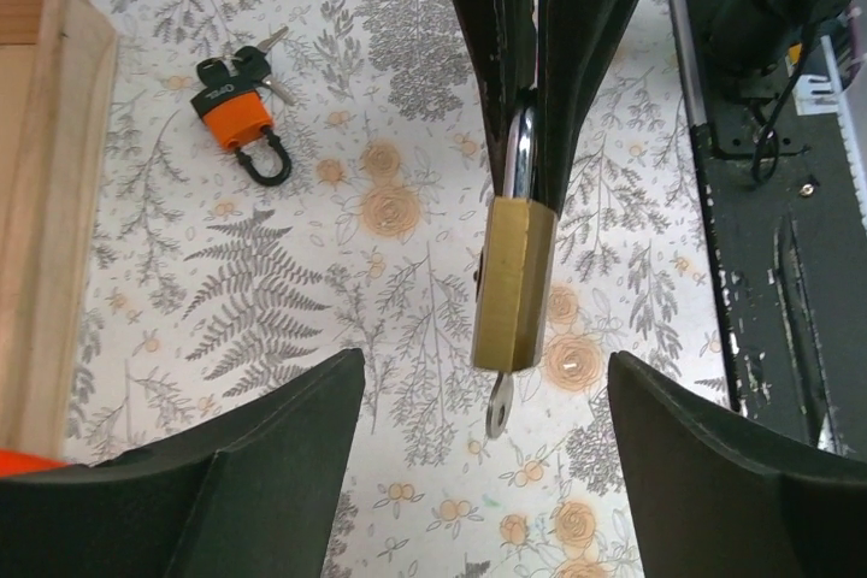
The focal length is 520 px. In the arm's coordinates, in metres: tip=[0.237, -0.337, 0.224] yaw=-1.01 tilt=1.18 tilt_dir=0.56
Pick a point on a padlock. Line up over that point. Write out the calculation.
Padlock: at (514, 283)
Where the gripper would land: (486, 359)
Error right in the image ≈ 0.006 m
Error up in the image ≈ 0.010 m
Image right, in the arm's axes = (cos(yaw), sin(yaw)) = (cos(-1.01), sin(-1.01)) = (0.532, -0.847)
Image up, in the arm's axes = (-sin(yaw), cos(yaw)) = (0.847, 0.532)
Move = error right × image right + error up × image up = 0.006 × (0.532, -0.847) + 0.010 × (0.847, 0.532) = (0.012, 0.000) m
Target = tip + move = (0.237, -0.337) + (0.012, 0.000) = (0.249, -0.337) m
Length of the move = √(0.012² + 0.000²) = 0.012 m
Lined up to begin with (within 0.02 m)? 0.012 < 0.02, so yes
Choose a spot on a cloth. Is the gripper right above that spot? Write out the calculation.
Cloth: at (343, 277)
Where the gripper would land: (486, 359)
Error right in the image ≈ -0.101 m
Error up in the image ≈ 0.097 m
Image right, in the arm's axes = (cos(yaw), sin(yaw)) = (cos(-1.01), sin(-1.01)) = (0.532, -0.847)
Image up, in the arm's axes = (-sin(yaw), cos(yaw)) = (0.847, 0.532)
Move = error right × image right + error up × image up = -0.101 × (0.532, -0.847) + 0.097 × (0.847, 0.532) = (0.028, 0.137) m
Target = tip + move = (0.237, -0.337) + (0.028, 0.137) = (0.265, -0.200) m
Length of the move = √(0.028² + 0.137²) = 0.140 m
Lined up (within 0.02 m)? 0.140 ≥ 0.02, so no
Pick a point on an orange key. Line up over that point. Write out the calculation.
Orange key: at (237, 118)
Where the gripper would land: (486, 359)
Error right in the image ≈ -0.182 m
Error up in the image ≈ 0.207 m
Image right, in the arm's axes = (cos(yaw), sin(yaw)) = (cos(-1.01), sin(-1.01)) = (0.532, -0.847)
Image up, in the arm's axes = (-sin(yaw), cos(yaw)) = (0.847, 0.532)
Move = error right × image right + error up × image up = -0.182 × (0.532, -0.847) + 0.207 × (0.847, 0.532) = (0.079, 0.264) m
Target = tip + move = (0.237, -0.337) + (0.079, 0.264) = (0.316, -0.073) m
Length of the move = √(0.079² + 0.264²) = 0.276 m
Lined up to begin with (within 0.02 m)? 0.276 ≥ 0.02, so no
